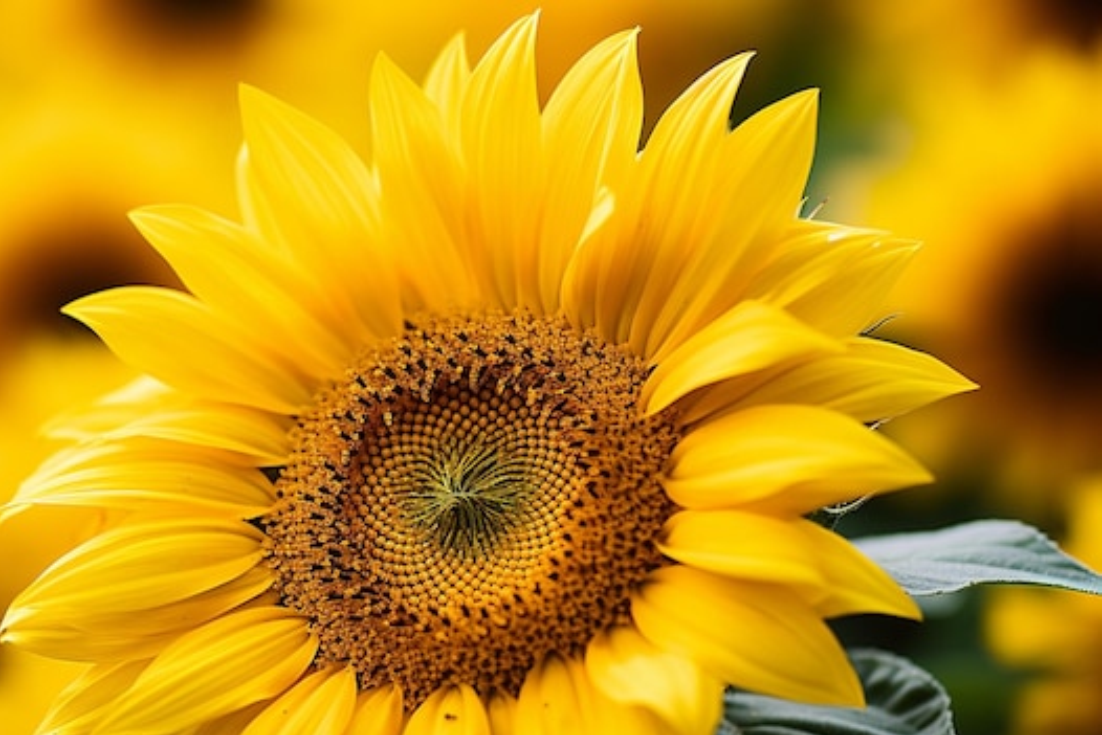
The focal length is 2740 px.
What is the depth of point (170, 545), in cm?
49.9
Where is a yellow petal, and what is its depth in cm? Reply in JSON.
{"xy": [505, 164], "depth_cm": 50.0}
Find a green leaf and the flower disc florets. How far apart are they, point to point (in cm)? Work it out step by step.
Green leaf: pixel (977, 558), depth ~ 51.2 cm
Flower disc florets: pixel (472, 505), depth ~ 49.8 cm
Difference in the image plane ~ 9.5 cm
Depth difference = 51.2 - 49.8 = 1.4 cm
Straight-line distance = sqrt(difference in the image plane**2 + depth difference**2) = sqrt(9.5**2 + 1.4**2) = 9.6 cm
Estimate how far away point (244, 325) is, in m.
0.51
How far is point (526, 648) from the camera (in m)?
0.48
